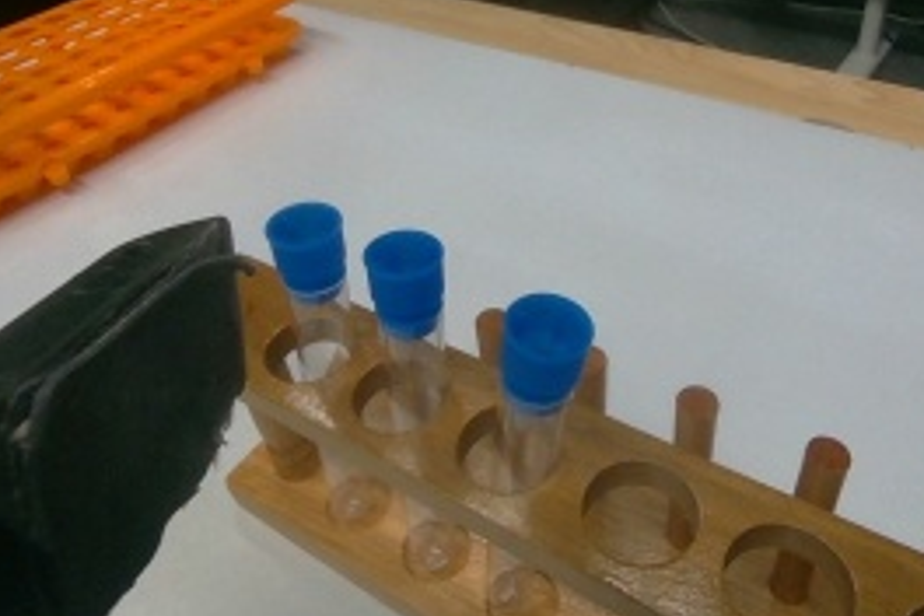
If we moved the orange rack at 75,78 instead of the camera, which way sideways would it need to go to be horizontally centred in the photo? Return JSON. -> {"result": "right"}
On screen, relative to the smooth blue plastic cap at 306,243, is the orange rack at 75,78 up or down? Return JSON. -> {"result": "up"}
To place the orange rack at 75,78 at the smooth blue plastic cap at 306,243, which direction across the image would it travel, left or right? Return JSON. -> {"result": "right"}
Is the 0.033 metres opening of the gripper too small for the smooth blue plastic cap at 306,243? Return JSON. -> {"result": false}
